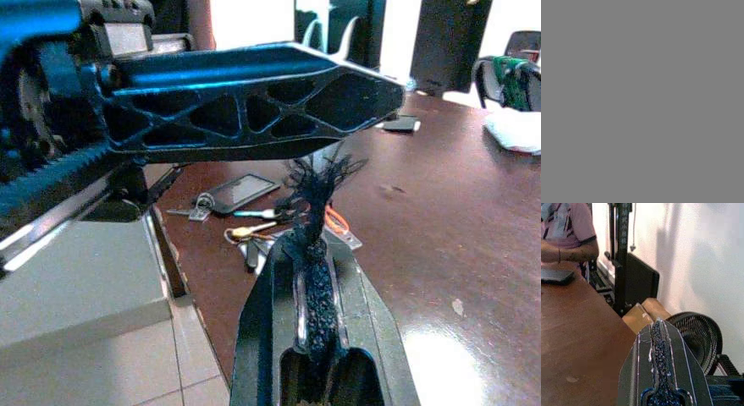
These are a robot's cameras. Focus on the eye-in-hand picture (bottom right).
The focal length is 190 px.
1. the spot at pixel column 595, row 336 further than 720 mm from cam
Answer in JSON.
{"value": false}
2. If you measured from the camera, how much farther would the person at column 553, row 226 be than the spot at pixel column 629, row 335? I need it in mm. Answer in JSON.
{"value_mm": 537}
3. How far does the spot at pixel column 627, row 370 lie from the point of view of this shot? I need it in mm. Answer in JSON.
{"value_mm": 76}
4. Calculate the distance from the person at column 553, row 226 to the spot at pixel column 666, row 227. I need it in mm. Answer in JSON.
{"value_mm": 591}
5. Given the spot at pixel column 577, row 403 and the spot at pixel column 652, row 302, return the one closer to the camera. Answer in JSON.
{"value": "spot at pixel column 577, row 403"}
6. Which has more distance from the camera: the spot at pixel column 666, row 227 or the spot at pixel column 682, row 391? Answer in JSON.
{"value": "spot at pixel column 666, row 227"}
7. How long would a straight line from the spot at pixel column 595, row 336 to the spot at pixel column 682, row 391 be? I need it in mm. Answer in JSON.
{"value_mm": 336}
